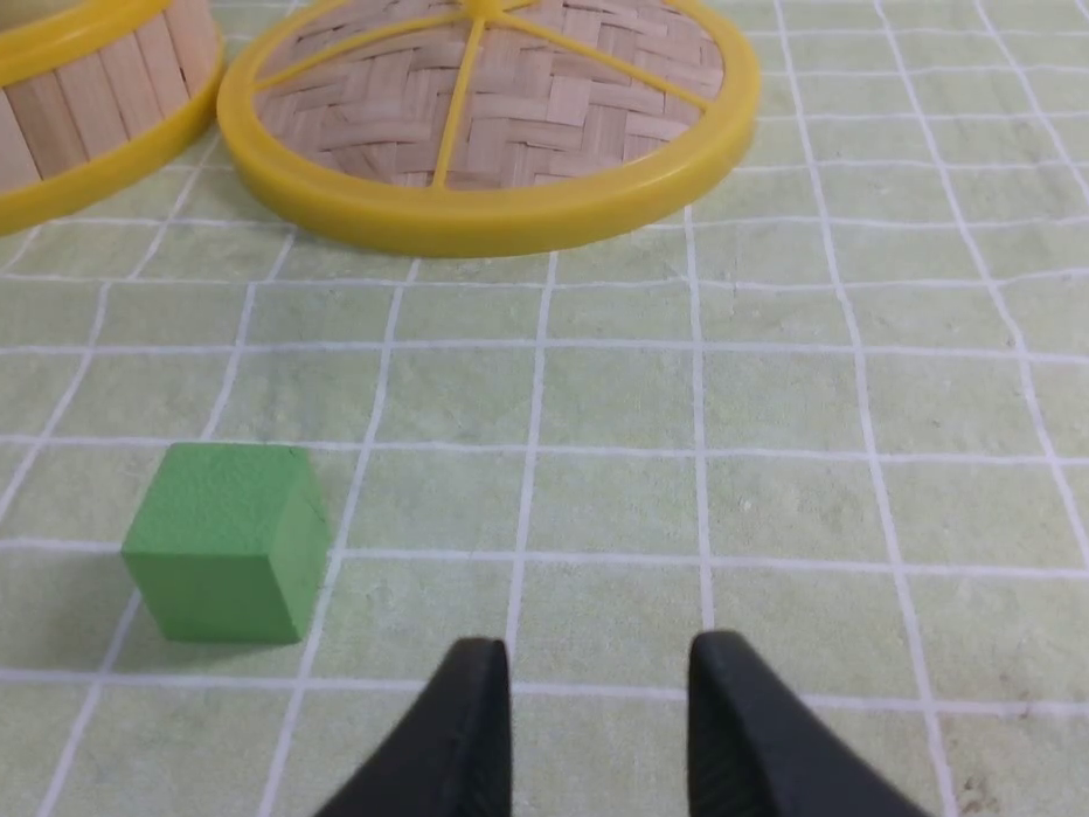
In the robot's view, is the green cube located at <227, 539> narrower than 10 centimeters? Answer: yes
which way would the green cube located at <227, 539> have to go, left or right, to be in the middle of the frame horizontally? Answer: right
